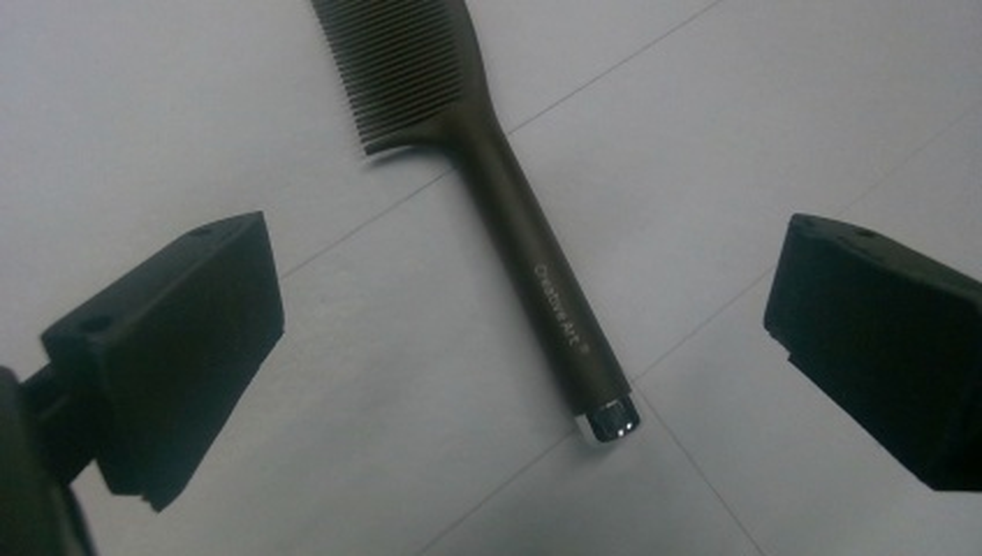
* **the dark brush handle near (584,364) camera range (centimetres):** 14
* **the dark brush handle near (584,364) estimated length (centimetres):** 11
